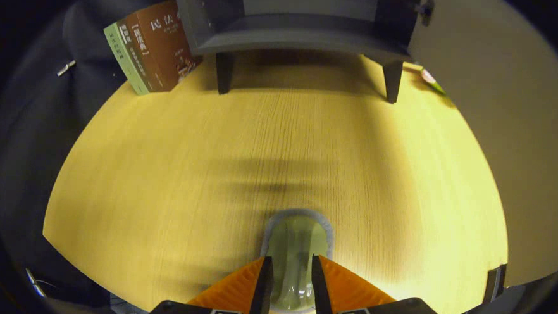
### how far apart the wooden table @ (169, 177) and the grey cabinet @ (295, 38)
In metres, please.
0.195 m

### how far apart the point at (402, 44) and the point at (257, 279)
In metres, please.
0.273 m

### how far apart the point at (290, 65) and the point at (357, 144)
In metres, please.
0.167 m

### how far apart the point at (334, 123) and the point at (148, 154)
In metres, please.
0.205 m

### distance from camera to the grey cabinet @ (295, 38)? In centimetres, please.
17.1 cm

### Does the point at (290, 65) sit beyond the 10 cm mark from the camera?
yes

